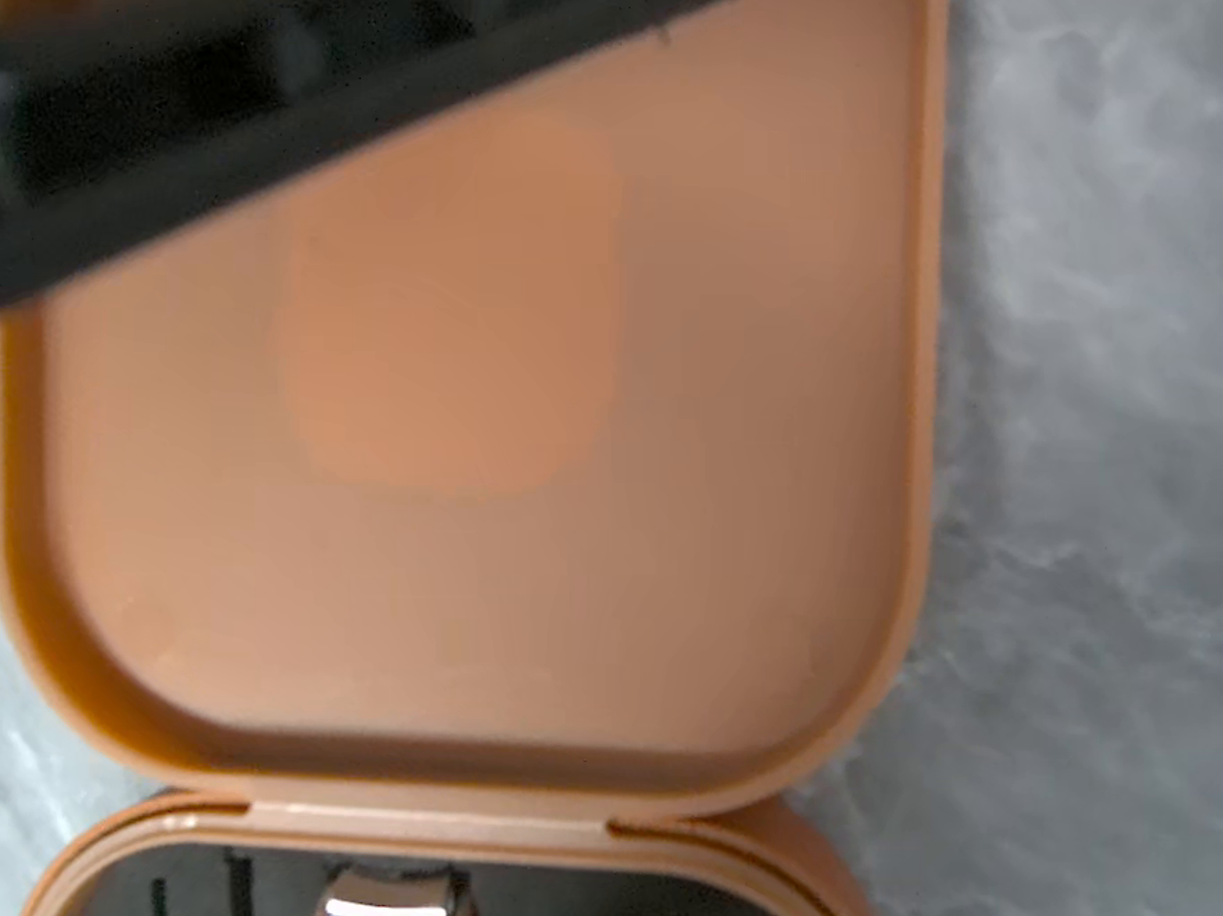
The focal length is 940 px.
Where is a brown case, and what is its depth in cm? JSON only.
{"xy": [460, 697], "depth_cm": 10.5}
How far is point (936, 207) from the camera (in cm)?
9.8
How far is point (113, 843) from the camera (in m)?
0.107
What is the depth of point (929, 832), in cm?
11.5
